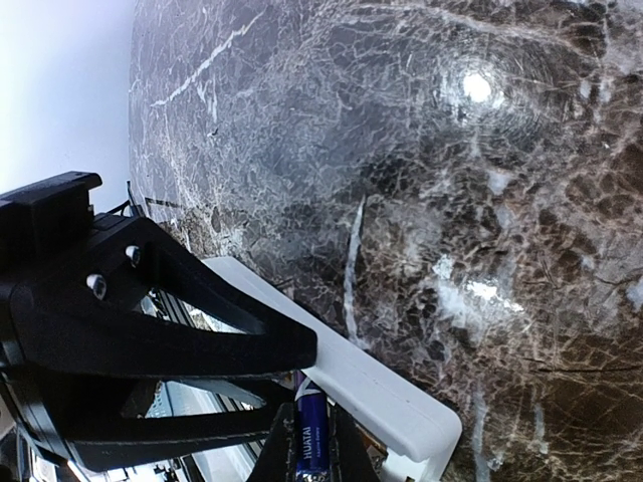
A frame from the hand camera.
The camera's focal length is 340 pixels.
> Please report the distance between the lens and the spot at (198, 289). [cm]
10.5 centimeters
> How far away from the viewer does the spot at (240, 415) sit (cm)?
10.1 centimeters
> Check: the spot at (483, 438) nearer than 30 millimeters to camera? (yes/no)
no
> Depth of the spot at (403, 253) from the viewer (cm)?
8.8 centimeters
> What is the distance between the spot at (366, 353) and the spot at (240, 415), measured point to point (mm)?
46 millimeters
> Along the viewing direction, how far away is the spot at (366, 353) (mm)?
105 millimeters
